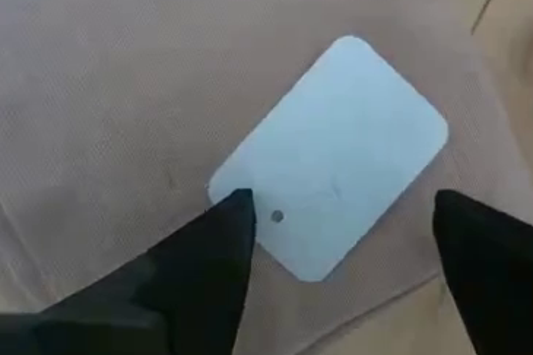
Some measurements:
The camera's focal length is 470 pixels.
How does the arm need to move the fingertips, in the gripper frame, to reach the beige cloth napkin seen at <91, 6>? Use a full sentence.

Along the gripper's own axes, the beige cloth napkin seen at <91, 6> is offset from the fingertips by 58 millimeters left, 45 millimeters up and 13 millimeters forward.

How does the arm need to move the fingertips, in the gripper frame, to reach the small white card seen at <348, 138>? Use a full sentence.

Along the gripper's own axes, the small white card seen at <348, 138> is offset from the fingertips by 2 millimeters right, 12 millimeters up and 17 millimeters forward.

